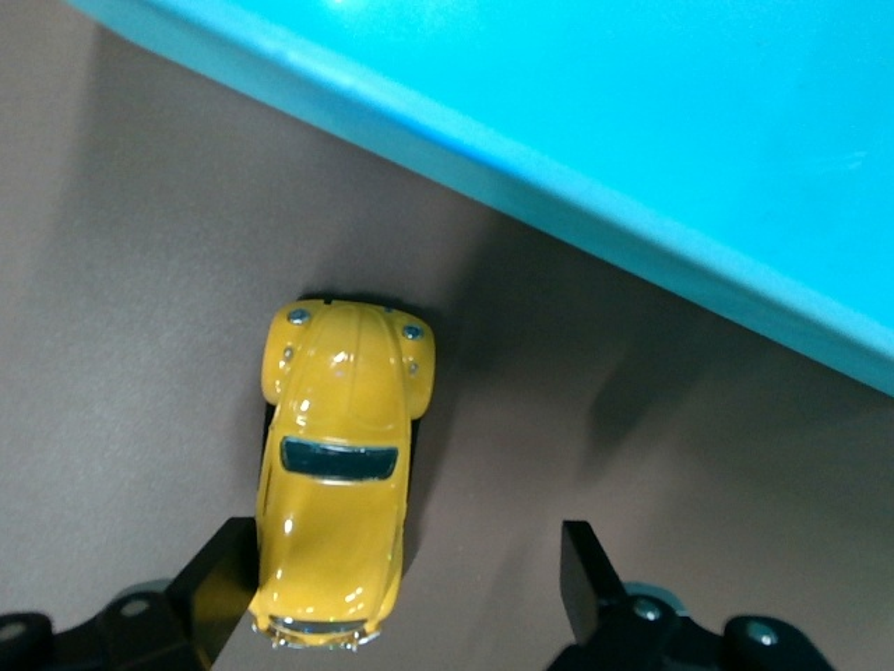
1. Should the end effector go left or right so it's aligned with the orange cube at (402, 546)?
The camera can't see the orange cube from here.
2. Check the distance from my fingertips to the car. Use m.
That's about 0.038 meters.
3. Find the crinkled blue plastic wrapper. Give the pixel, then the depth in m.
There isn't a crinkled blue plastic wrapper in this view.
